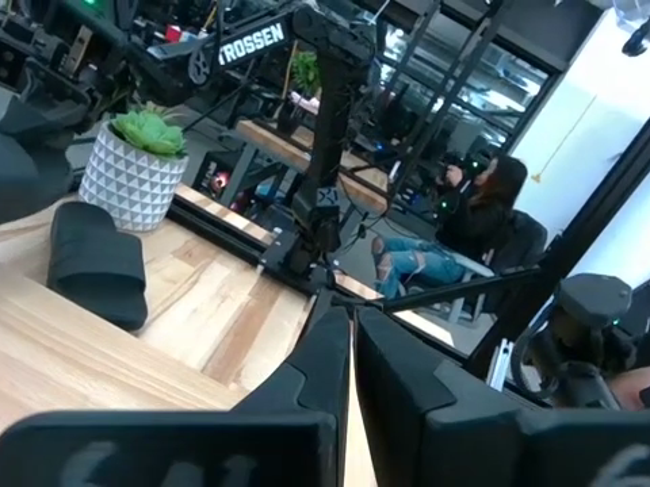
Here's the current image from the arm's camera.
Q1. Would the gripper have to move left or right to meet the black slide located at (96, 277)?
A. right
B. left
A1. B

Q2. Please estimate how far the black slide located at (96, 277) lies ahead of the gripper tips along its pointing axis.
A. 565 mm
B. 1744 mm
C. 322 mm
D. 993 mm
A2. C

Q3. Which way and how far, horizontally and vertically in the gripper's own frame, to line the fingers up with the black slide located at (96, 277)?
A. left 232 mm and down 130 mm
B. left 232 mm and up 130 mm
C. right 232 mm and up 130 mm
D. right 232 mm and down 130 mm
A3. A

